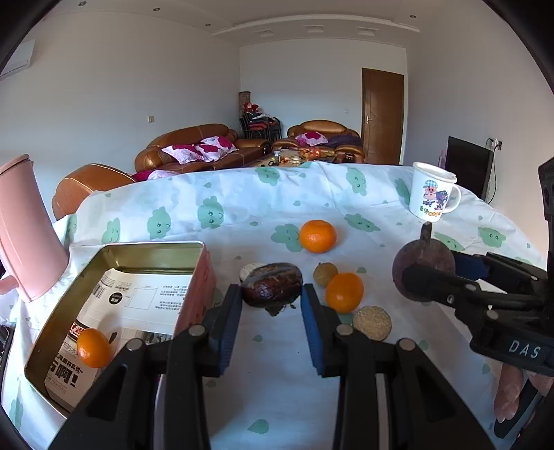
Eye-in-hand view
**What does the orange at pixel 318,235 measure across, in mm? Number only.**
46

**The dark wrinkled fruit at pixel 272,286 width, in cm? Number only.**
3.6

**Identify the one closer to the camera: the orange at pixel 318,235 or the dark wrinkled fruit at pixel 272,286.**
dark wrinkled fruit

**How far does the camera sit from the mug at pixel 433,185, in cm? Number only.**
28.5

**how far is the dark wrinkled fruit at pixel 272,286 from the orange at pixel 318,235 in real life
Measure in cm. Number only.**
14.8

